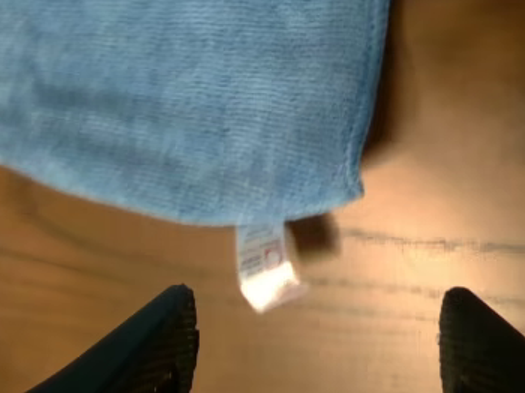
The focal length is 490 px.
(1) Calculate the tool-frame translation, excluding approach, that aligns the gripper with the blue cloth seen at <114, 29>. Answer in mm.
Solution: left: 78 mm and up: 34 mm
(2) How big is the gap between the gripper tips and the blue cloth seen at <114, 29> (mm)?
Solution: 144 mm
